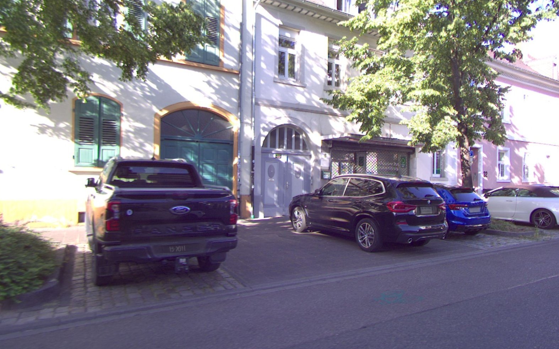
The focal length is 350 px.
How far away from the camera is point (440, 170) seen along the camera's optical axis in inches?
747

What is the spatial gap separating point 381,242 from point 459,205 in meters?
2.60

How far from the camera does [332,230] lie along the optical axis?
32.9 feet

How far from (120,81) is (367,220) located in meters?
8.48

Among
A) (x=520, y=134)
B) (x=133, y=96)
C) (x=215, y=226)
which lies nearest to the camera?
(x=215, y=226)

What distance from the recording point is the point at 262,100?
1329 centimetres

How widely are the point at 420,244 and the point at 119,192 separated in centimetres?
688

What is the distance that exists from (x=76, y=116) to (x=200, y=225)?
7.70 m

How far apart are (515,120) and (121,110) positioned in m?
23.3

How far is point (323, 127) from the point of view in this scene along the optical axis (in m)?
14.8

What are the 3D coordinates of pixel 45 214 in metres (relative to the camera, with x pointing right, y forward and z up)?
(-6.58, 9.96, -1.09)

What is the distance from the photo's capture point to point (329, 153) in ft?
48.6

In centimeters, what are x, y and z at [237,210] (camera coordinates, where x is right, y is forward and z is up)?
(-61, 515, -51)

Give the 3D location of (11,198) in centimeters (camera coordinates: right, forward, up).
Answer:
(-721, 957, -63)

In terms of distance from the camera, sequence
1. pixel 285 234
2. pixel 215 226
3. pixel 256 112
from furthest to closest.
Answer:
pixel 256 112, pixel 285 234, pixel 215 226

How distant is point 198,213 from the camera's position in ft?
15.6

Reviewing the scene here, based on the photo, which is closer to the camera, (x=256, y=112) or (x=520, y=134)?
(x=256, y=112)

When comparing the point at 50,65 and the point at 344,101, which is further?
the point at 344,101

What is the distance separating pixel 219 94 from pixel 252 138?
1896mm

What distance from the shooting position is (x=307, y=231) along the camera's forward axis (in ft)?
31.9

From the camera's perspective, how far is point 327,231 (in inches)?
385

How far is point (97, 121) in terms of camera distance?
10.6 m

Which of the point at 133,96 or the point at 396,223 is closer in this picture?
the point at 396,223
